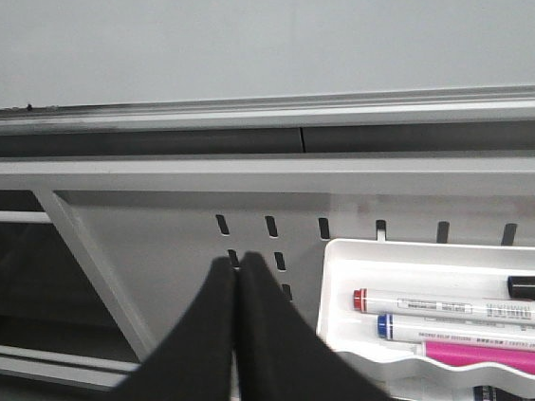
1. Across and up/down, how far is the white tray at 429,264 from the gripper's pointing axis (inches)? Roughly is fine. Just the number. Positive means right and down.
5, 4
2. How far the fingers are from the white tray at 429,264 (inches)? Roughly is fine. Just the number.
10
